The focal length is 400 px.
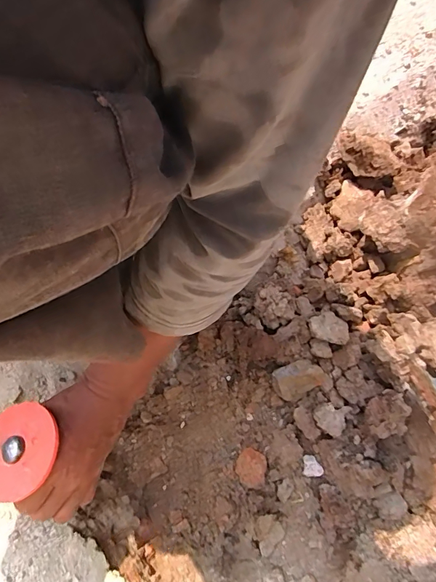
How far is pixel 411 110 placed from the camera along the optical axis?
52.4 centimetres

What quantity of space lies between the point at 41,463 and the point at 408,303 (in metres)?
0.416

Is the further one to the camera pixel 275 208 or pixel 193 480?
pixel 193 480

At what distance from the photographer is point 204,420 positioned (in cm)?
50.9

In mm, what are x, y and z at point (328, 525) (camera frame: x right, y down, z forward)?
(125, 265, 457)

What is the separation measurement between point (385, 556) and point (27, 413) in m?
0.418

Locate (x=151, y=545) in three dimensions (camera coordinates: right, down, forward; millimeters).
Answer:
(-73, 278, 441)

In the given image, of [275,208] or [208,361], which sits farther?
[208,361]

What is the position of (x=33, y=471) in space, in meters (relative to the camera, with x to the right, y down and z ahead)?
(-0.151, 0.147, 0.329)

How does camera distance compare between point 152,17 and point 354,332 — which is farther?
point 354,332

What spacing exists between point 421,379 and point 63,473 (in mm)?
363

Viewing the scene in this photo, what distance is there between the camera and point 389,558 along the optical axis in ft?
1.496

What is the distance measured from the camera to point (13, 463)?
0.335m

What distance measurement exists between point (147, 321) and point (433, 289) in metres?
0.335

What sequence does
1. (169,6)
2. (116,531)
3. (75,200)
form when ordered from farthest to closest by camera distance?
(116,531) → (169,6) → (75,200)

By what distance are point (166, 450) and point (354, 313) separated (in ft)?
0.931

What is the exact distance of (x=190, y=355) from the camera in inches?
21.18

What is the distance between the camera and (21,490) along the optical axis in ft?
1.065

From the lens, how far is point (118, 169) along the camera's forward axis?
0.111 meters

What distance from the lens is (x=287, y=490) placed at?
0.474 m

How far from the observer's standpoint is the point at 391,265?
0.494m

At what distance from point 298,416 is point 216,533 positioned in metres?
0.162

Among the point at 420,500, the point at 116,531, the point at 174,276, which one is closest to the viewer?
the point at 174,276
